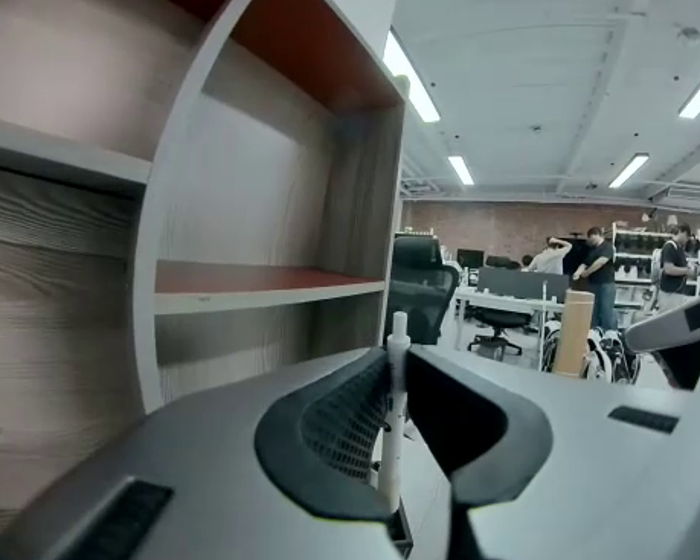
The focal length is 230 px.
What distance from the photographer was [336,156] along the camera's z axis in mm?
345

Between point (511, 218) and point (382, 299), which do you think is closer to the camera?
point (382, 299)

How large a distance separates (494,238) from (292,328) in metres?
4.831

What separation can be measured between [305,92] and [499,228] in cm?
486.2

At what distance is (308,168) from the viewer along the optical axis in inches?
12.62

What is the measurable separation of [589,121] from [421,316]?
2.848 meters

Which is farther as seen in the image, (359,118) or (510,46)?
(510,46)

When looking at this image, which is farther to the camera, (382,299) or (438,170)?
(438,170)

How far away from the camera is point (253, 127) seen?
0.240m

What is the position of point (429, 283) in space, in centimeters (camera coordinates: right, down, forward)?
(43.9, 2.5, 123.9)

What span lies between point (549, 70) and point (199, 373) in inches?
110.94

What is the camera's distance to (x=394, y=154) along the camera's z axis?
280 mm

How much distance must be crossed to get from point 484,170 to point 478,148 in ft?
2.809

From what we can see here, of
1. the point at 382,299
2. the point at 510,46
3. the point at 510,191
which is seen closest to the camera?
the point at 382,299

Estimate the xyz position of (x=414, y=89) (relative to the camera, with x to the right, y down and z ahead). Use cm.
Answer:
(47.3, -154.8, 141.9)

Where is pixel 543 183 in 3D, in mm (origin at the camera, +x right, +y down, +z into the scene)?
(3568, -1681, 3063)

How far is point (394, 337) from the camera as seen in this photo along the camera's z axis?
110mm

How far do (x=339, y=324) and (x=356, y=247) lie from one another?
0.115 meters

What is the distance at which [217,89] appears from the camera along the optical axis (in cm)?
19.0

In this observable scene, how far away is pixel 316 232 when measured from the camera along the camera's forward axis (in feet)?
1.185

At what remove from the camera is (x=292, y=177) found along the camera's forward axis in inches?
11.94

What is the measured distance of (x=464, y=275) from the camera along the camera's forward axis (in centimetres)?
240.7

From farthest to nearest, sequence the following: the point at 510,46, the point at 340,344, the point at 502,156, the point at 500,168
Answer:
the point at 500,168 → the point at 502,156 → the point at 510,46 → the point at 340,344
